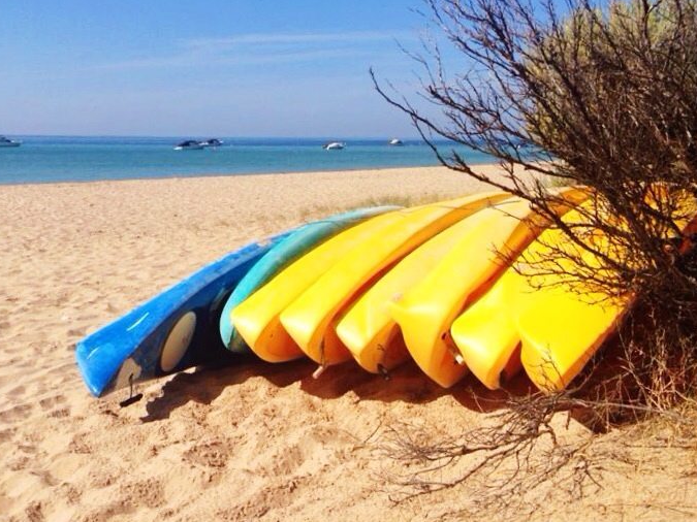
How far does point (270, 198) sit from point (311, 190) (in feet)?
9.52

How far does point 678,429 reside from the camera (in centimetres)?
237

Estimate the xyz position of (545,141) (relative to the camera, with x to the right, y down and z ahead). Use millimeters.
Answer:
(611, -369, 2349)

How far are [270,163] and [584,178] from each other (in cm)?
3827

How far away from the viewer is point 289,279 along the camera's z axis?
358 cm

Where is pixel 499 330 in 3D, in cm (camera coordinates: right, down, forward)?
(55, 25, 274)

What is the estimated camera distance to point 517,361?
2.89 metres

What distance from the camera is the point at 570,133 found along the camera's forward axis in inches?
89.2

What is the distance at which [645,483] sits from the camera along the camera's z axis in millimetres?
2195

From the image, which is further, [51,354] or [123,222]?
[123,222]

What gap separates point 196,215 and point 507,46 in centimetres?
1037

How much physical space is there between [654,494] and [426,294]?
1167 mm

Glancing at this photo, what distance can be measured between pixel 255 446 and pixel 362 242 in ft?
3.84

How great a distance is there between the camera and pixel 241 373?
3.73 m

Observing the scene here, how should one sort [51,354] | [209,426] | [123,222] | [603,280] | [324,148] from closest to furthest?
[603,280] < [209,426] < [51,354] < [123,222] < [324,148]

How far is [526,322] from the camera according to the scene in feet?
8.81

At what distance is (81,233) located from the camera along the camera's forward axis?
9.85 meters

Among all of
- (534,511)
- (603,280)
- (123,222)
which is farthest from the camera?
(123,222)

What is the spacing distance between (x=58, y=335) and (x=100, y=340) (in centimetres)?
133

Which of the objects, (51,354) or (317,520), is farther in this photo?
(51,354)

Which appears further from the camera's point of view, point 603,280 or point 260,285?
point 260,285

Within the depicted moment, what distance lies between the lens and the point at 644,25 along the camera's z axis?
2.25 metres

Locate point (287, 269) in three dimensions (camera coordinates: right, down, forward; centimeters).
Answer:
(-30, 4, 369)
